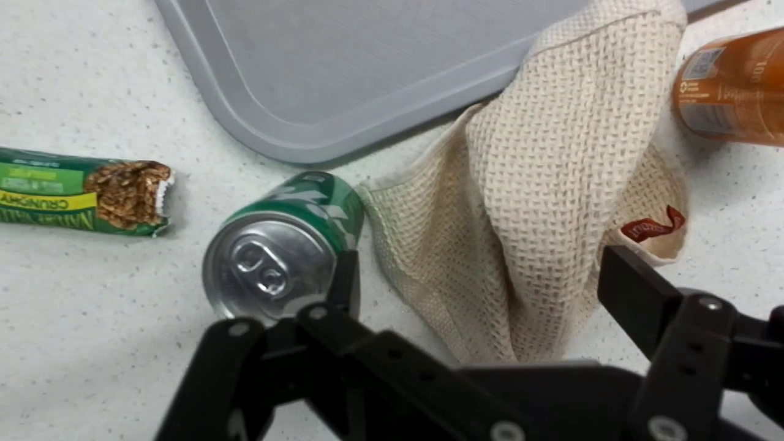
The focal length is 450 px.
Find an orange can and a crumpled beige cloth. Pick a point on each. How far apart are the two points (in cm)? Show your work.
Orange can: pixel (735, 92), depth ≈ 21.5 cm
Crumpled beige cloth: pixel (550, 153), depth ≈ 19.8 cm
Gap across the image ≈ 10.0 cm
Depth gap = 21.5 - 19.8 = 1.7 cm
Distance = √(gap across the image² + depth gap²) = √(10.0² + 1.7²) = 10.1 cm
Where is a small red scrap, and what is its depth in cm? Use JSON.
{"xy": [654, 227], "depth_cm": 23.4}
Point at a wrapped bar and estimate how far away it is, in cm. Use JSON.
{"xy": [122, 193], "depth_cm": 24.8}
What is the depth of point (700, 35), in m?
0.253
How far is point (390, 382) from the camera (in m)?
0.082
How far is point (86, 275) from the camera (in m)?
0.282
